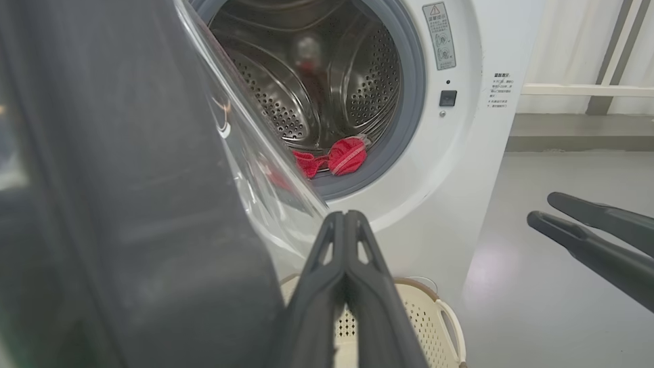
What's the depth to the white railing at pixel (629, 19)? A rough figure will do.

~114 cm

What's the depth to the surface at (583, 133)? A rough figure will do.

~125 cm

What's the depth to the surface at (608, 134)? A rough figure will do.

~123 cm

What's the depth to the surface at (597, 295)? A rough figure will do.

~76 cm

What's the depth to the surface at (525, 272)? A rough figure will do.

~83 cm

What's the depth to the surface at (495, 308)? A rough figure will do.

~73 cm

